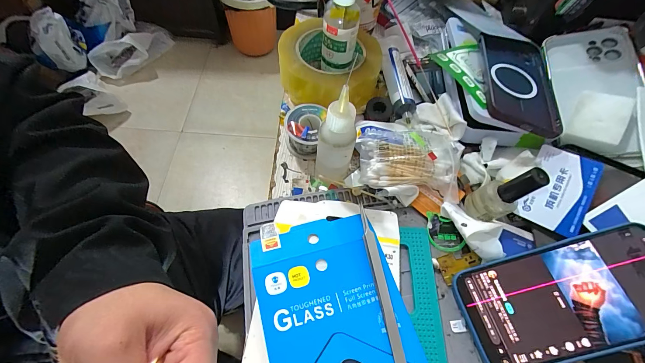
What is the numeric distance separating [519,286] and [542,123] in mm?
169

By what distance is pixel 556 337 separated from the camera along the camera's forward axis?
227 millimetres

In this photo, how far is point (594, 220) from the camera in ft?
0.878

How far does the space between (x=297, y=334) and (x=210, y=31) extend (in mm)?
1570

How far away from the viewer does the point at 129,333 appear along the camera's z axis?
0.158 meters

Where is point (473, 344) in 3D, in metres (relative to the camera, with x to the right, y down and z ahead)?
(0.125, 0.135, 0.246)

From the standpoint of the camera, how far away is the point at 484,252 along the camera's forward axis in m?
0.262

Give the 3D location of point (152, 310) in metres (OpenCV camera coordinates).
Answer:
(-0.098, 0.074, 0.170)

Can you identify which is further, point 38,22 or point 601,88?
point 38,22

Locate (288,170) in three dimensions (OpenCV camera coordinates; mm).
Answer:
(-37, -12, 322)

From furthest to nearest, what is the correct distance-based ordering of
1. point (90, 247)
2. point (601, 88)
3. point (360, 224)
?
point (601, 88) → point (360, 224) → point (90, 247)

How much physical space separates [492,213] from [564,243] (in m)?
0.059

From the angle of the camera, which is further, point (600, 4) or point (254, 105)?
point (254, 105)

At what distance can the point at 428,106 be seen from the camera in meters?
0.352

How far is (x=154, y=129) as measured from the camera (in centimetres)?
122.7

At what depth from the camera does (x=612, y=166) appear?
0.976 ft

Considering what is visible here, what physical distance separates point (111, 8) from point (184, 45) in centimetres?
35.2

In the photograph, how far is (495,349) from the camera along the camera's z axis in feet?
0.767

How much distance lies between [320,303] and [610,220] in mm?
266

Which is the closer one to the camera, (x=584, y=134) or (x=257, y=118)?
(x=584, y=134)

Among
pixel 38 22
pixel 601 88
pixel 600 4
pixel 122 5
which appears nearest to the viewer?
pixel 601 88

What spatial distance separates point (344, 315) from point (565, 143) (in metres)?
0.289

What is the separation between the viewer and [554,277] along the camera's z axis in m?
0.244
